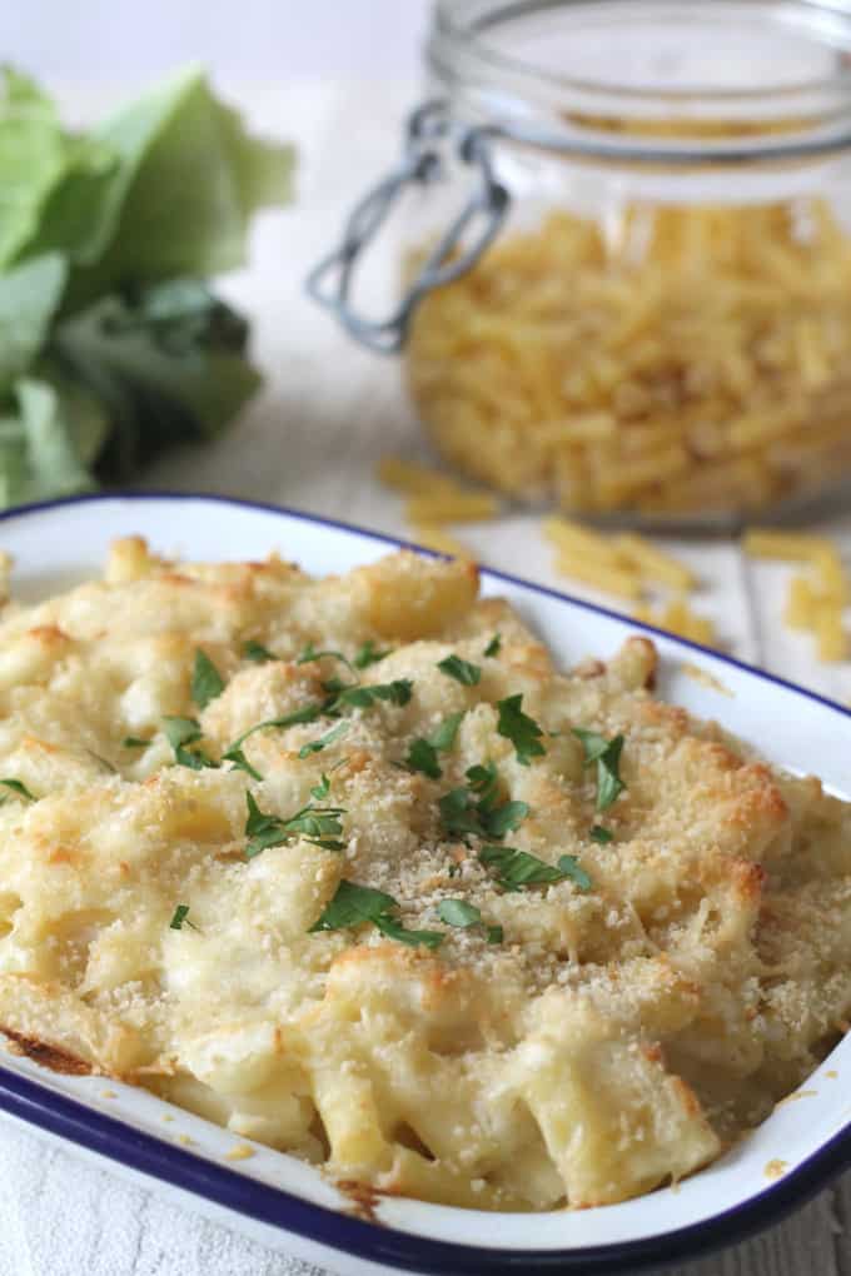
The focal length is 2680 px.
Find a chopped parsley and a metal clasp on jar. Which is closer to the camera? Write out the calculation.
Chopped parsley: at (373, 911), depth ~ 38.9 cm
Metal clasp on jar: at (442, 253), depth ~ 56.3 cm
Depths: 38.9 < 56.3
Closer: chopped parsley
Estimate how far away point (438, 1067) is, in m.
0.376
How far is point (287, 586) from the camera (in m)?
0.449
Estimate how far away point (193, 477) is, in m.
0.620
